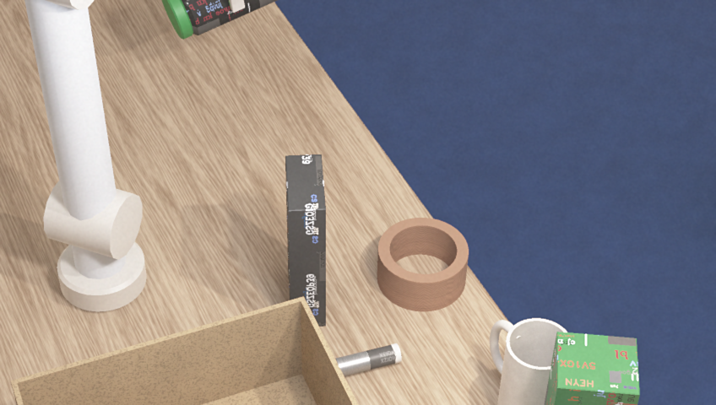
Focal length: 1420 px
Seen from the camera, the mug at pixel (530, 350) lies at a depth of 1.47 meters.
The spot at (603, 273) has a depth from the camera of 2.64 meters.
Of the spot at (175, 67) and the battery at pixel (369, 359), the shallower in depth is the battery at pixel (369, 359).
The camera depth at the box at pixel (306, 232) is 1.47 meters.
The distance separating the battery at pixel (369, 359) and the spot at (170, 347) is roughly 0.23 meters.
From the lens, the spot at (33, 88) is about 1.87 meters away.
Out of the spot at (124, 273) and the spot at (521, 314), closest to the camera is the spot at (124, 273).
The real-world distance between the box at pixel (306, 232) and the mug at pixel (530, 350) is approximately 0.26 meters.
